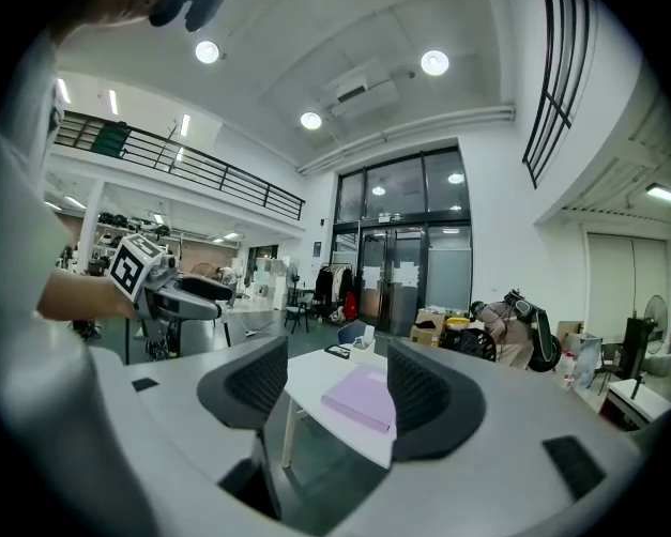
Prompt: Estimate the camera's range to the spot at x=401, y=181.
Response: 11.8 feet

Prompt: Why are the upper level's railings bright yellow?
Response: The railings on the upper level are actually black, not yellow.

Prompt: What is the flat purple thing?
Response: It looks like a purple folder or flat box lying on a white table.

Prompt: distance camera the table at x=310, y=379
Response: 2.0 feet

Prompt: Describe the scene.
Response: A wide fisheye view shows a large, high-ceilinged workspace with white walls, a railed upper level and tall dark-framed glass doors. A white table with a purple flat item stands in the middle, seen between the dark gripper fingers. Clothes on a rack, cardboard boxes, bags and other equipment are spread around the room.

Prompt: Which has the lower depth value, the spot at x=399, y=311 or the spot at x=484, y=258?
Response: The spot at x=484, y=258

Prompt: Which is further off, the folder at x=362, y=398 or the spot at x=366, y=338?
Response: The spot at x=366, y=338

